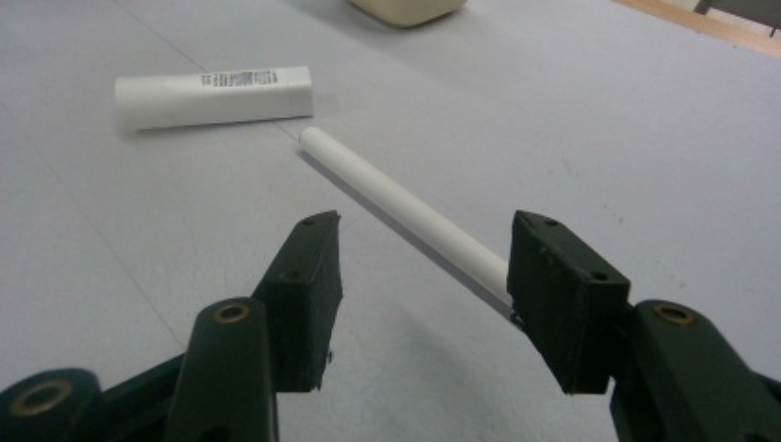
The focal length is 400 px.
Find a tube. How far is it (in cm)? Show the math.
Pixel: (210, 94)
Opposite edges: (117, 106), (312, 93)
Apparent size = √((312 − 117)² + (106 − 93)²) = 195 px
Real size ≈ 8.8 cm
Depth = focal length × real size ÷ apparent size = 400 × 8.8 ÷ 195 = 18.1 cm
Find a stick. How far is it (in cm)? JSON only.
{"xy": [406, 210], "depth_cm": 16.4}
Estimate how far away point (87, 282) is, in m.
0.145
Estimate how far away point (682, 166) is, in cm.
20.3
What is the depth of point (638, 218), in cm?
17.9
